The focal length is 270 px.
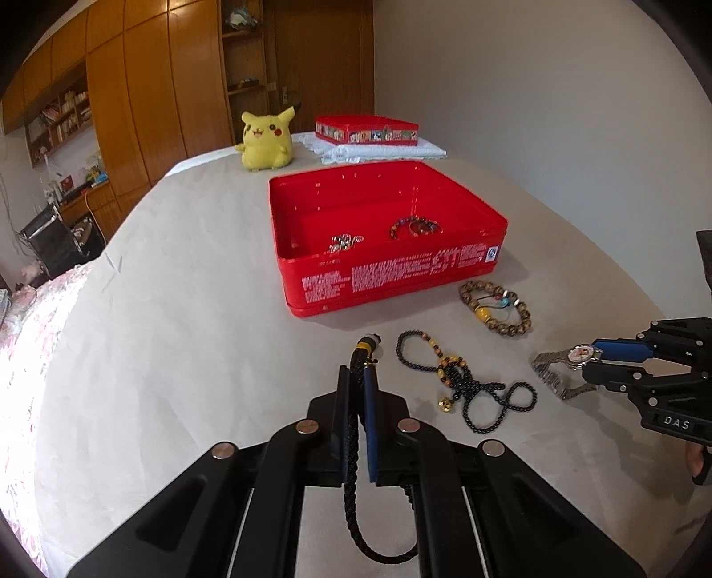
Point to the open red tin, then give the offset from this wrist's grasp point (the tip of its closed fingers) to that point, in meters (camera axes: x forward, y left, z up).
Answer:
[383, 249], offset (0.097, -0.024, 0.080)

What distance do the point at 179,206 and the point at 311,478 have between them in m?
0.61

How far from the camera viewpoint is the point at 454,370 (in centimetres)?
20.8

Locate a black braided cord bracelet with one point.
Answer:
(352, 449)

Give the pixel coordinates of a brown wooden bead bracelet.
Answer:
(496, 309)

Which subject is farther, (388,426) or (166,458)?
(166,458)

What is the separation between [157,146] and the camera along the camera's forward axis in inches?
53.13

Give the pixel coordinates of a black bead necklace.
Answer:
[463,387]

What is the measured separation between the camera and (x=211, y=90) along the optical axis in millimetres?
1245

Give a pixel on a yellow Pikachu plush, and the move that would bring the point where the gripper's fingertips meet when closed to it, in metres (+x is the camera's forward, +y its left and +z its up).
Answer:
(265,142), offset (0.385, 0.203, 0.396)

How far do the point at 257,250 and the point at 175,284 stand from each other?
0.12 meters

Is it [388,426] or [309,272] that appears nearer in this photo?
[388,426]

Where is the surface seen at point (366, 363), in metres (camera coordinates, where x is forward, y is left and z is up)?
(0.127, -0.005, -0.029)

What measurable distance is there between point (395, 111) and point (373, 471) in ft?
8.12

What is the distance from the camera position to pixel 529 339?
229mm

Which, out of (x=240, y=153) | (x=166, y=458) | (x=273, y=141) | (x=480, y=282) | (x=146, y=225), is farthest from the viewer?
(x=240, y=153)

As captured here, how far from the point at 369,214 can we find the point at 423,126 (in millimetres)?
1722

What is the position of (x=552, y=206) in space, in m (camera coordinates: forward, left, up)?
(0.899, -0.854, 0.418)

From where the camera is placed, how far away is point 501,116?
959 mm

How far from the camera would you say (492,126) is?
1041 millimetres

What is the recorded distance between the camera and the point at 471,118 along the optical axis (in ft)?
3.79

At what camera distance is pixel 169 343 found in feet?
0.75
